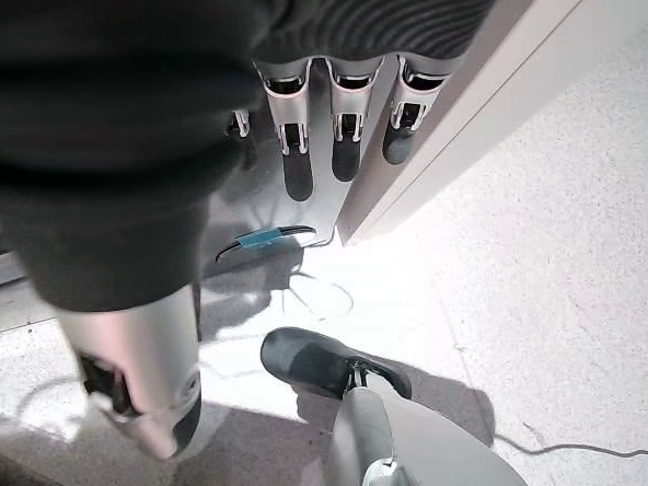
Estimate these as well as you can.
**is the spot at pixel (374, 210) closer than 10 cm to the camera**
Nope.

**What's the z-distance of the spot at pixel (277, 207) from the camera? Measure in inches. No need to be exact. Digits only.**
12

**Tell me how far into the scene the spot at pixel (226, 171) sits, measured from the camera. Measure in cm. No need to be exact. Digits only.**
7

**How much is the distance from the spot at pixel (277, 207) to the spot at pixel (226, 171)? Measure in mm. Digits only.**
248

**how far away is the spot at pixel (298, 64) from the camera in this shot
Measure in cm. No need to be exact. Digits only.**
11

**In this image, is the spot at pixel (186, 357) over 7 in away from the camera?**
Nope.

